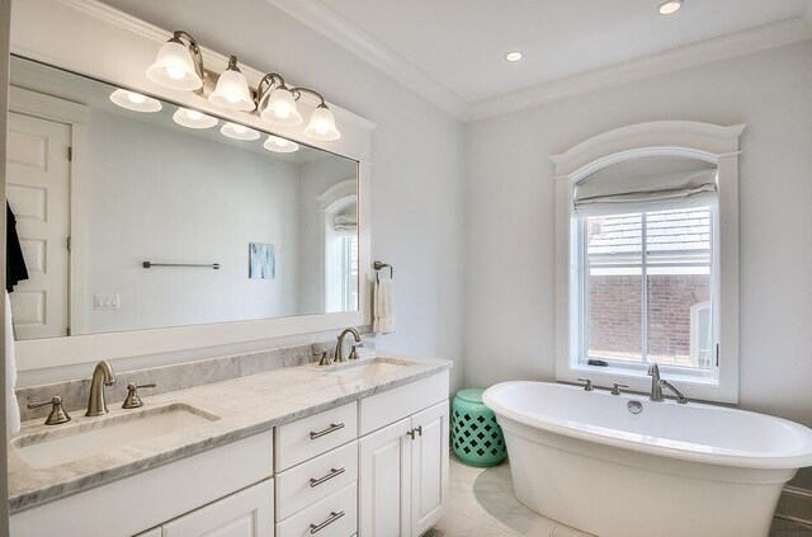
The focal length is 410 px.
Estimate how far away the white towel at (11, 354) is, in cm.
84.0
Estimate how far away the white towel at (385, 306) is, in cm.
252.3
